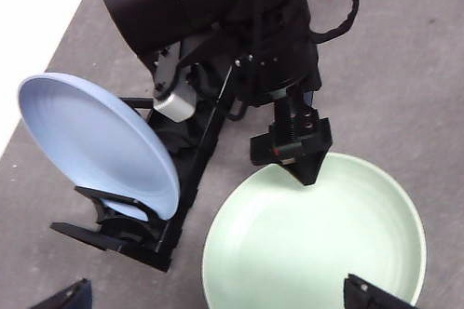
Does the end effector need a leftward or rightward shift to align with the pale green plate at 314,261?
right

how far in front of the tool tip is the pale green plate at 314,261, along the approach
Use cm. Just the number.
22.6

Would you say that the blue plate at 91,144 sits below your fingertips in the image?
no

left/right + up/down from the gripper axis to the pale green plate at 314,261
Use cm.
8.7 right and 11.0 down

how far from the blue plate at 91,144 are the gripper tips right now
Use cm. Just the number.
37.4

